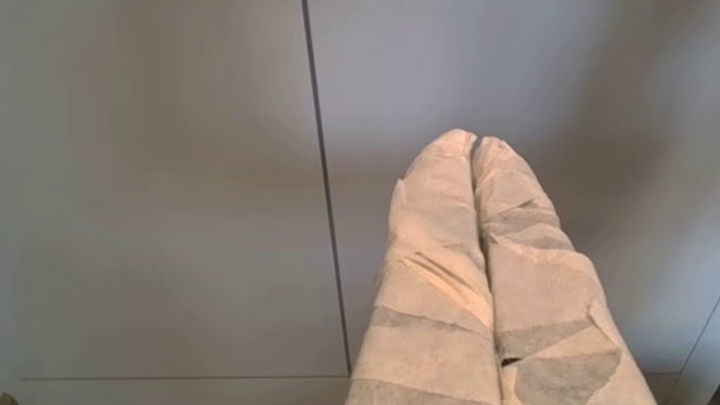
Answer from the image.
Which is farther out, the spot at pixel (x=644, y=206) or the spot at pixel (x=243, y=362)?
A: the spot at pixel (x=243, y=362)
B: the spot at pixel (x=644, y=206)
A
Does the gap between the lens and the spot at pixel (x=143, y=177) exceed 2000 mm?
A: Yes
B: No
B
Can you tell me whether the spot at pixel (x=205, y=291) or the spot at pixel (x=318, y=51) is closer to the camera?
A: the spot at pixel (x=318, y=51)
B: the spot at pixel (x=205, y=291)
A
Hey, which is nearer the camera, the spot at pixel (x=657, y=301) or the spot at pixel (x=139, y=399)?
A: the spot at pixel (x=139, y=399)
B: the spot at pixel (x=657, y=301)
B
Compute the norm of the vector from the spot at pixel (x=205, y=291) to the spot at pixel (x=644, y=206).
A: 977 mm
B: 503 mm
B
